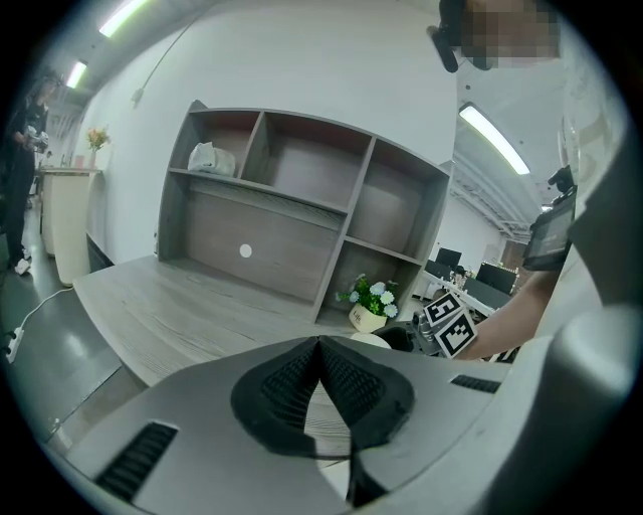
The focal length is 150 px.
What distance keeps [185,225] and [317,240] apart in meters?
0.565

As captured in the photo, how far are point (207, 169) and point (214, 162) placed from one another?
30 mm

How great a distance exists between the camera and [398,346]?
274 mm

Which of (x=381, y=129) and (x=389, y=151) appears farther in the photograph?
(x=381, y=129)

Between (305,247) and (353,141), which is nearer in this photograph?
(353,141)

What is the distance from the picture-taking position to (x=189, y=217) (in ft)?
1.638

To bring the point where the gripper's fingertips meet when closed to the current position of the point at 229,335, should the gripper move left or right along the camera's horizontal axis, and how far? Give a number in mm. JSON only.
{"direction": "left", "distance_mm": 228}

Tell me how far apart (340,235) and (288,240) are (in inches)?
8.45

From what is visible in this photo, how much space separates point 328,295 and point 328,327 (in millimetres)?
141

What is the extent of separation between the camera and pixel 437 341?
0.178 meters

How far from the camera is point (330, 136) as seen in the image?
0.382 m

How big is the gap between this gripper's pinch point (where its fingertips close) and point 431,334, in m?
0.207

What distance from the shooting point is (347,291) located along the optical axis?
22.25 inches

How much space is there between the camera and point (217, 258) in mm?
542

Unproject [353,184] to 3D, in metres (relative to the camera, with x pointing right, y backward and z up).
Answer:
(0.098, -0.476, 0.243)

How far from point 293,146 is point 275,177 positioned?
12.7cm

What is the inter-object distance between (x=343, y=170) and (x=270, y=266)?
42.5 centimetres

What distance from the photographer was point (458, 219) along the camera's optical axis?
2.936 metres

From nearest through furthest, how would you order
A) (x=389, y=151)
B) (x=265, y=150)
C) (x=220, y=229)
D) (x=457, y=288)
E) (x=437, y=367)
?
(x=437, y=367)
(x=389, y=151)
(x=265, y=150)
(x=220, y=229)
(x=457, y=288)

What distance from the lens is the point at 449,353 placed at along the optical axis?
167mm

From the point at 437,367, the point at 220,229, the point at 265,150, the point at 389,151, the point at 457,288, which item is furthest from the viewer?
the point at 457,288

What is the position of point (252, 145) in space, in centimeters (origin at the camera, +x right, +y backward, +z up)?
(-19.7, -34.0, 30.8)

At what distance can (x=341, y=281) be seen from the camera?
558 millimetres

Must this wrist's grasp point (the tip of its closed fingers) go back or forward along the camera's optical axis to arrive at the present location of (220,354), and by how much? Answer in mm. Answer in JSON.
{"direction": "forward", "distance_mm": 131}

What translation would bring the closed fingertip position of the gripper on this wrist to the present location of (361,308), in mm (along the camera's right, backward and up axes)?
(117, -378, -121)

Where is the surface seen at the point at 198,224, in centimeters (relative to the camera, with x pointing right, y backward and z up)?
(-51.5, -51.0, 13.1)
